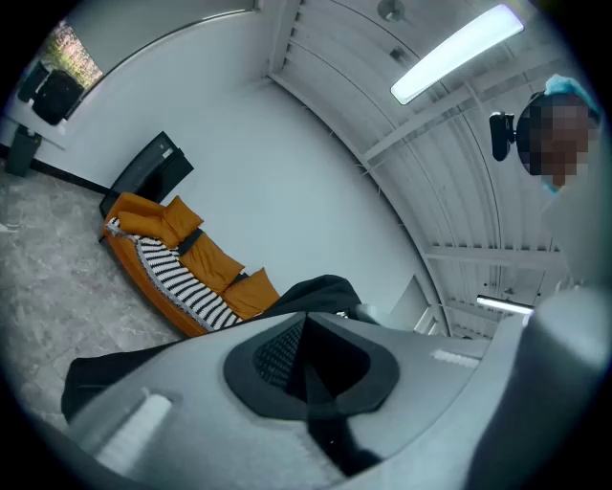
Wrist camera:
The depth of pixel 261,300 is 54.4 in.
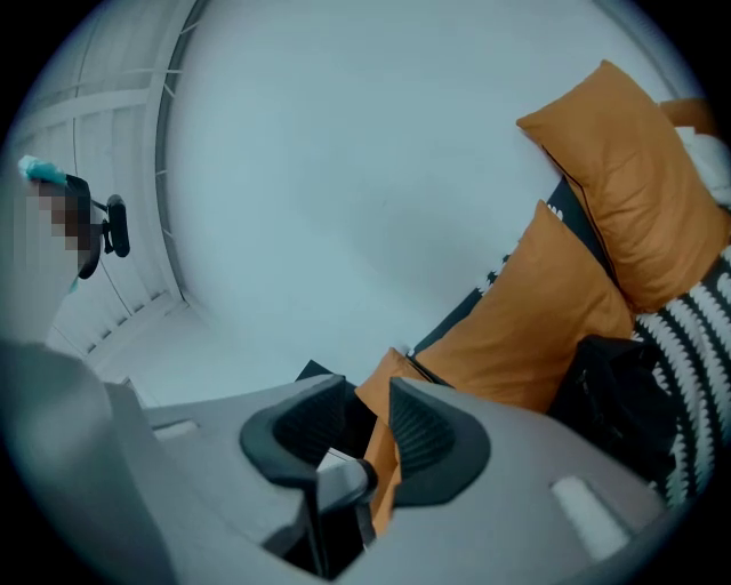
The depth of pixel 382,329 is 28.9 in.
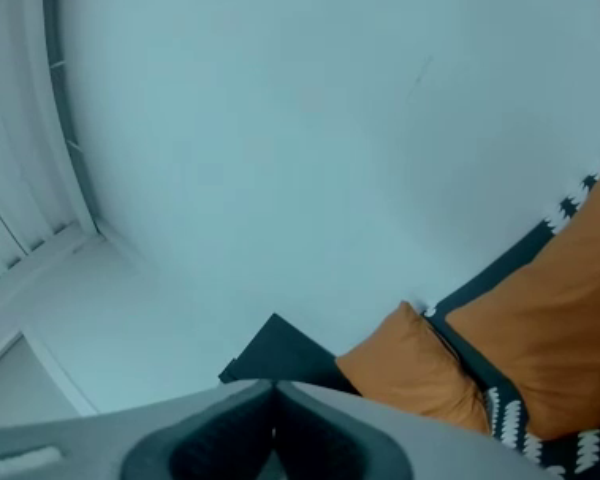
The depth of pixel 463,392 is 19.6 in.
